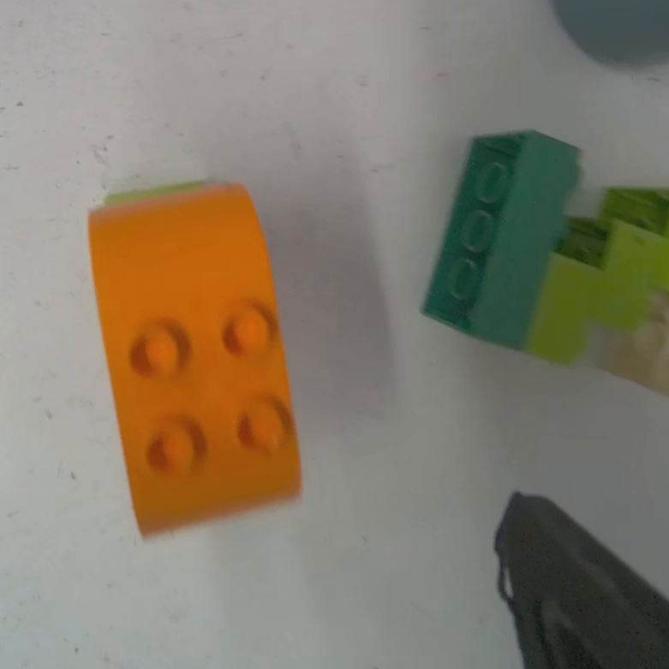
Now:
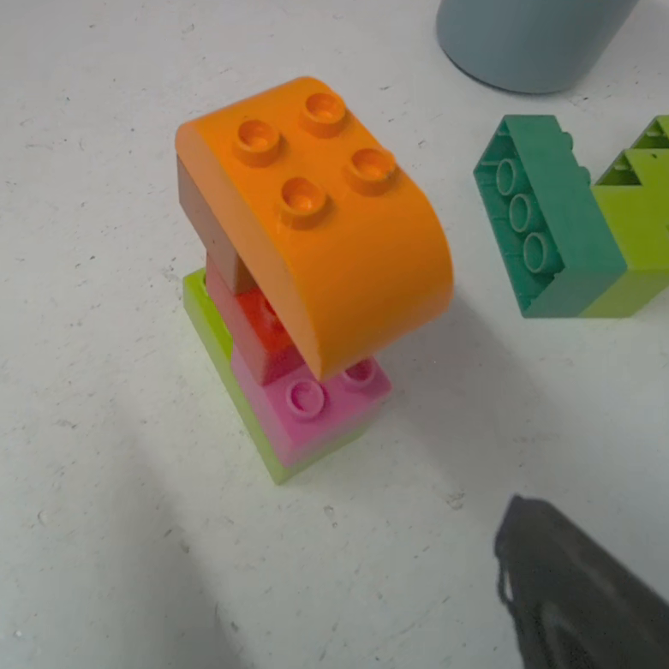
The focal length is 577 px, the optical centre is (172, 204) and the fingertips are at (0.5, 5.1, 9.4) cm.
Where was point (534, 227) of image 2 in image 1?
[477, 253]
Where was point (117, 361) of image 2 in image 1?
[25, 236]
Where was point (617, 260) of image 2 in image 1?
[519, 337]
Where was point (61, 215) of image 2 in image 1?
out of view
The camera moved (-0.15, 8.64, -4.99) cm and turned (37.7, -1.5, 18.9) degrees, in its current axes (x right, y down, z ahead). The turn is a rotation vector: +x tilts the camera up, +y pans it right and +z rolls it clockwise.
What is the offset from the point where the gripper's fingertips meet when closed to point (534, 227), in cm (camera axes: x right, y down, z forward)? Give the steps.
Same point in image 1: (477, 253)
Lens distortion: small
With the camera's turn undone = (477, 253) rotated by (-37.7, 1.5, -18.9) degrees = (653, 569)
Disparity in y = 569 - 227 = 342 px
Pixels from centre = 569 - 204 = 365 px
Depth = (focal length × move down - pixels from centre × move ahead) / disparity = (577 × 8.64 - 365 × (-4.99)) / 342 = (4985.28 - (-1821.35)) / 342 = 6806.63 / 342 = 19.9 cm
Right of the camera = (x - centre x) × depth / focal length = (534 - 172) × 19.9 / 577 = 12.5 cm
Down from the camera = (y - centre y) × depth / focal length = (227 - 204) × 19.9 / 577 = 0.8 cm
Offset = (right, down, depth) - fingertips = (12.5, 0.8, 19.9) - (0.5, 5.1, 9.4) = (12.0, -4.3, 10.5) cm
Between the fingers? no
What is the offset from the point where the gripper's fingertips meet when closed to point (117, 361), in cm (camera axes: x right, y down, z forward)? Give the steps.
Same point in image 1: (25, 236)
Lens distortion: small
With the camera's turn undone = (25, 236) rotated by (-37.7, 1.5, -18.9) degrees = (96, 763)
Disparity in y = 763 - 361 = 402 px
Pixels from centre = 763 - 204 = 559 px
Depth = (focal length × move down - pixels from centre × move ahead) / disparity = (577 × 8.64 - 559 × (-4.99)) / 402 = (4985.28 - (-2789.41)) / 402 = 7774.69 / 402 = 19.3 cm
Right of the camera ≈ -1.9 cm
Down from the camera ≈ 4.9 cm
Offset = (right, down, depth) - fingertips = (-1.9, 4.9, 19.3) - (0.5, 5.1, 9.4) = (-2.4, -0.2, 9.9) cm
Between the fingers? no
